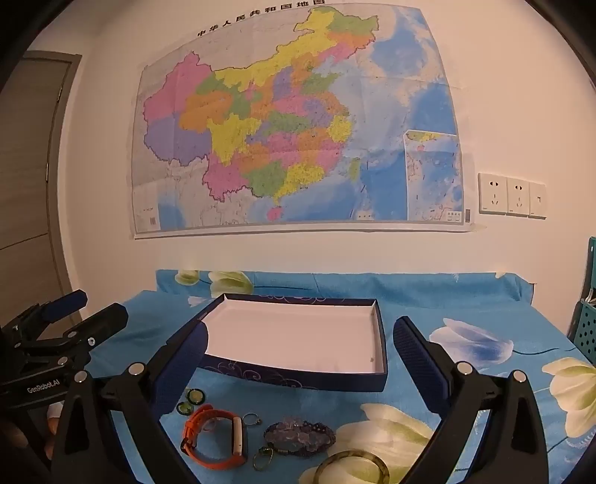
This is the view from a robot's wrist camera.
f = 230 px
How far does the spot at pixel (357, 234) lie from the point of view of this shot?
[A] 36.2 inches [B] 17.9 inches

B

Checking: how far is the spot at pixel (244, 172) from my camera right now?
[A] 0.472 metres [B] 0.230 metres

A

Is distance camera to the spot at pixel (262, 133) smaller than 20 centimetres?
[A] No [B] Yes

A

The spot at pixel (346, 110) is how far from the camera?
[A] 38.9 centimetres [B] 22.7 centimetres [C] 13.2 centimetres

A

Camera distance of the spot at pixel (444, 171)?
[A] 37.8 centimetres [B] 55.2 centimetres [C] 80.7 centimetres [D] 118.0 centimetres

A

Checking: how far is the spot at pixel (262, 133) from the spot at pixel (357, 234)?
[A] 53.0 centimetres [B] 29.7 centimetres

B

